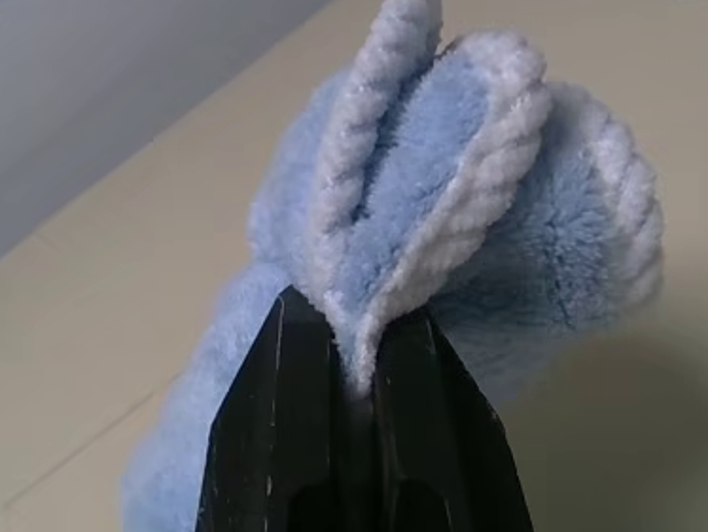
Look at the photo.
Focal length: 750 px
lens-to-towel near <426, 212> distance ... 11.0 centimetres.
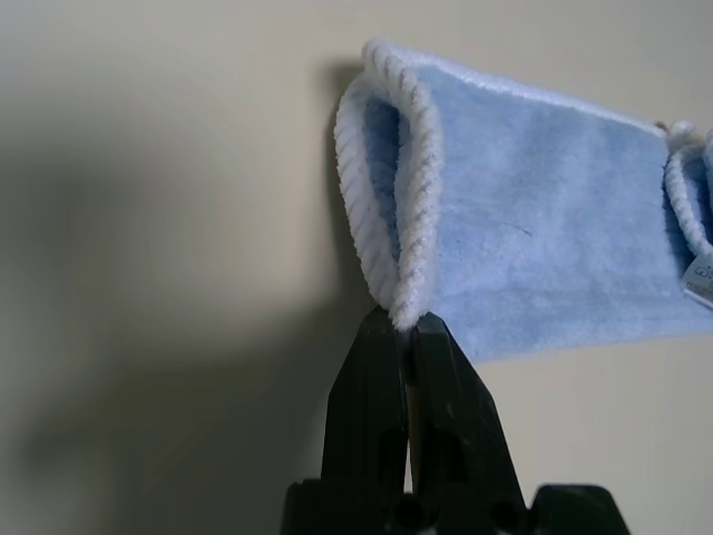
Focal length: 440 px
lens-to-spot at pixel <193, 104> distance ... 13.7 centimetres.
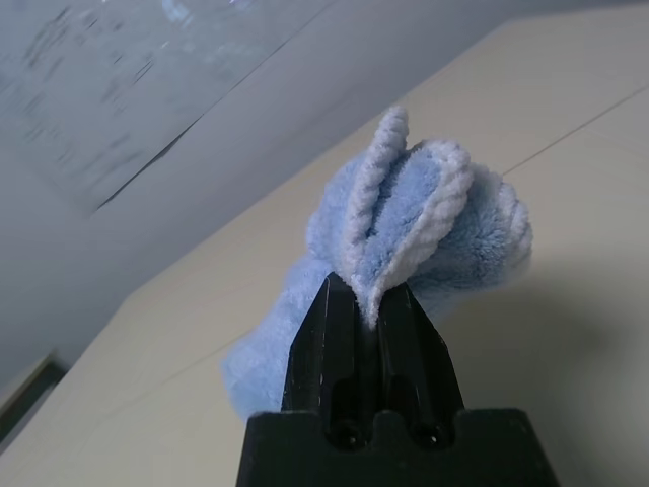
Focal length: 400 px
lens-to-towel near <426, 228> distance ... 10.7 centimetres.
